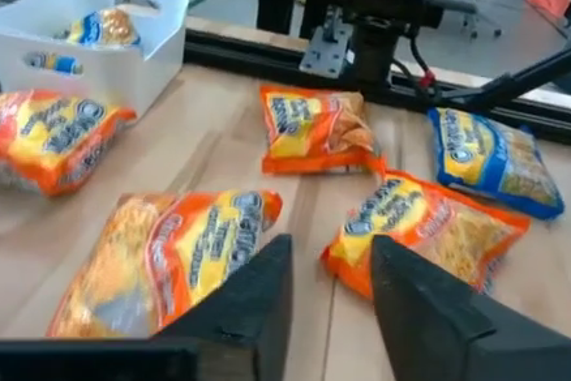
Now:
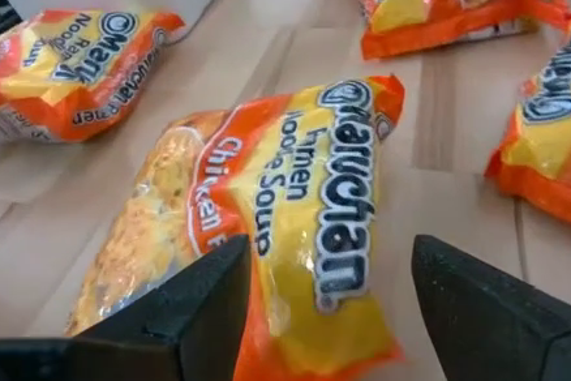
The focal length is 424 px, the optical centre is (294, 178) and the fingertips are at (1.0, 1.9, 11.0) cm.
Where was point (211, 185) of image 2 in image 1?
[163, 243]
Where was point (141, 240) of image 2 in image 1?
[115, 271]
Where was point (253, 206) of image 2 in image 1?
[190, 260]
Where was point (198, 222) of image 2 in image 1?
[153, 265]
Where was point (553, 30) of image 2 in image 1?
[379, 176]
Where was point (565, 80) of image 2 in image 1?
[369, 212]
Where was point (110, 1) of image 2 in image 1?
[83, 90]
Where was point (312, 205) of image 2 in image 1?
[223, 263]
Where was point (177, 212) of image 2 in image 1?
[138, 256]
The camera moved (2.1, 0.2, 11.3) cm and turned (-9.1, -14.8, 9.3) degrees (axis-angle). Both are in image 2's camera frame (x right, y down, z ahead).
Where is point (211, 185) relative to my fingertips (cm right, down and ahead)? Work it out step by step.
Match in image 1: (163, 243)
Lens distortion: small
Corrected for the turn = (163, 243) rotated by (9.1, 14.8, -9.3) degrees = (283, 184)
Parallax in x = 283 − 211 = 72 px
Pixels from centre = 283 − 294 = -11 px
Depth = (focal length × move right − pixels from centre × move ahead) / parallax = (424 × 2.1 − (-11) × 11.3) / 72 = (890.4 − (-124.3)) / 72 = 1014.7 / 72 = 14.1 cm
Right of the camera = (x − centre x) × depth / focal length = (211 − 294) × 14.1 / 424 = -2.8 cm
Down from the camera = (y − centre y) × depth / focal length = (185 − 178) × 14.1 / 424 = 0.2 cm
From the fingertips = (right, down, depth) − fingertips = (-2.8, 0.2, 14.1) − (1.0, 1.9, 11.0) = (-3.8, -1.7, 3.1) cm
Between the fingers? no
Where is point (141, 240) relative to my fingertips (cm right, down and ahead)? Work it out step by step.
Match in image 1: (115, 271)
Lens distortion: small
Corrected for the turn = (115, 271) rotated by (9.1, 14.8, -9.3) degrees = (246, 215)
Parallax in x = 246 − 141 = 105 px
Pixels from centre = 246 − 294 = -48 px
Depth = (focal length × move right − pixels from centre × move ahead) / parallax = (424 × 2.1 − (-48) × 11.3) / 105 = (890.4 − (-542.4)) / 105 = 1432.8 / 105 = 13.6 cm
Right of the camera = (x − centre x) × depth / focal length = (141 − 294) × 13.6 / 424 = -4.9 cm
Down from the camera = (y − centre y) × depth / focal length = (240 − 178) × 13.6 / 424 = 2.0 cm
From the fingertips = (right, down, depth) − fingertips = (-4.9, 2.0, 13.6) − (1.0, 1.9, 11.0) = (-5.9, 0.1, 2.6) cm
Between the fingers? no
